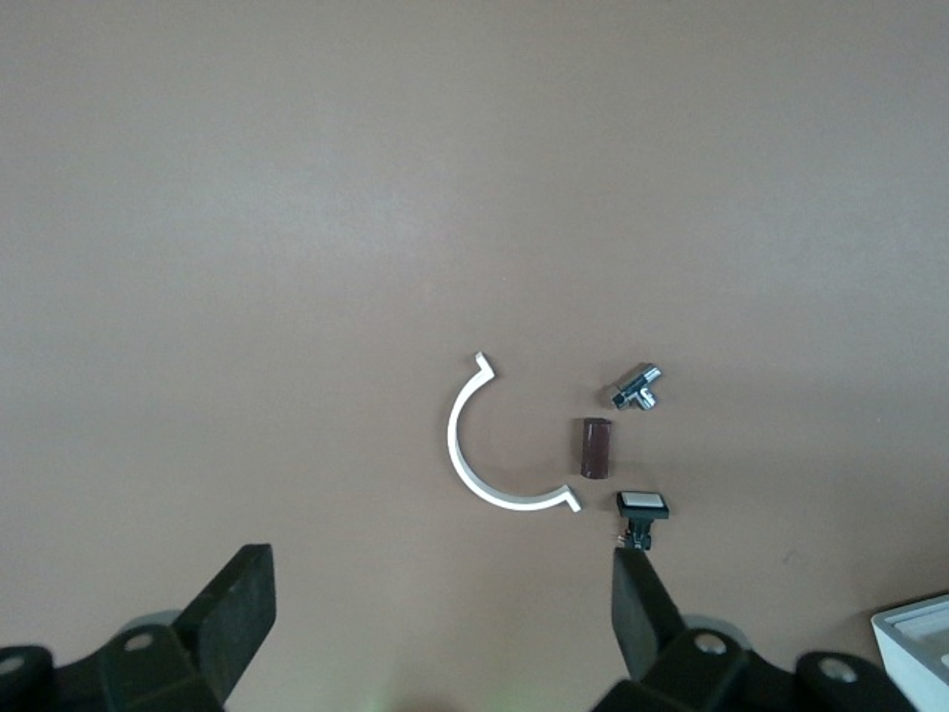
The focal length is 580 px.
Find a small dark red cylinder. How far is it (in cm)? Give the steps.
Pixel: (595, 463)
Edge pixels: (595, 478), (597, 419)
Span in the image = √((597 - 595)² + (478 - 419)²) = 59 px
Actual span ≈ 6.4 cm
Distance = focal length × actual span / span in the image = 580 × 6.4 / 59 = 62.9 cm
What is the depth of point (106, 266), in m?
0.632
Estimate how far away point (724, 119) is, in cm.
57.8
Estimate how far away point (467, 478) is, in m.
0.621
